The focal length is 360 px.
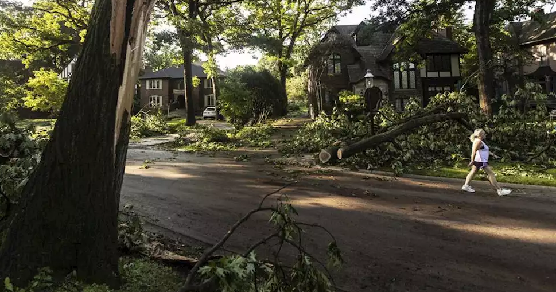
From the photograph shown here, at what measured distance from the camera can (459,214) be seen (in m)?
6.85

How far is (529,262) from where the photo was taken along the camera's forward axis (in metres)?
4.83

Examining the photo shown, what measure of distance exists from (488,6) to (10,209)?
19845mm

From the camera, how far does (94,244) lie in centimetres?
340

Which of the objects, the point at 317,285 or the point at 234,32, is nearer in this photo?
the point at 317,285

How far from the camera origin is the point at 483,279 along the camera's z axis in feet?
14.3

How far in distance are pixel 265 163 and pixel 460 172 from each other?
20.6 ft

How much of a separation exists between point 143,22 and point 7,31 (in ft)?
73.6

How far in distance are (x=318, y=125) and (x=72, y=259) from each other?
12.4 meters

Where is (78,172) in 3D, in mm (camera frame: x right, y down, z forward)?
(-1875, 251, 3343)

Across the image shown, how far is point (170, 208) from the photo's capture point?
7.25m

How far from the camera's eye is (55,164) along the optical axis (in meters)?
3.35

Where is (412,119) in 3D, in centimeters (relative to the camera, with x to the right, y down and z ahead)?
(455, -90, 1226)

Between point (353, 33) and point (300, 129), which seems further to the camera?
point (353, 33)

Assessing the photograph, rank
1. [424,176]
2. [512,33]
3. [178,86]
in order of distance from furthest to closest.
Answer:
[178,86] > [512,33] > [424,176]

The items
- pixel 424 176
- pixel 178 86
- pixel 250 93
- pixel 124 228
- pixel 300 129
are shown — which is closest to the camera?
pixel 124 228

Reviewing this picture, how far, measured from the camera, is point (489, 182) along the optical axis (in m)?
9.36

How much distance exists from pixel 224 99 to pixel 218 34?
531 centimetres

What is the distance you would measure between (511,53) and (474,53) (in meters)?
5.00

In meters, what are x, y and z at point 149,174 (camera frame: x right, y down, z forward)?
(-3.98, 0.88, 11.05)

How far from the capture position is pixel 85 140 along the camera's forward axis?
11.1 feet

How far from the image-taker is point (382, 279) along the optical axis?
4354 mm

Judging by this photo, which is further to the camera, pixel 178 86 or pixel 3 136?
pixel 178 86
